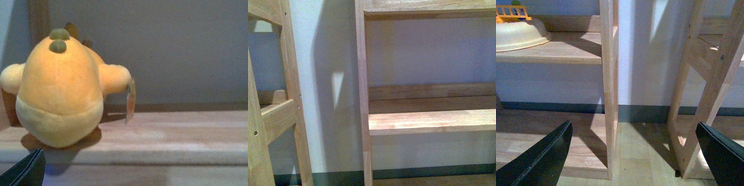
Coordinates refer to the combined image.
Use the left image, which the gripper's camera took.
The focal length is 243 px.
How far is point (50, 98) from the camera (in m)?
0.240
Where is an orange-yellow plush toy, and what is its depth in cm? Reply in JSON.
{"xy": [61, 91], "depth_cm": 24.1}
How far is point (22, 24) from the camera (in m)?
0.490
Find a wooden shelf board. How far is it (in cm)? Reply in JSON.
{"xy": [188, 132], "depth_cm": 31.5}
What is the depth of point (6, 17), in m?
0.494
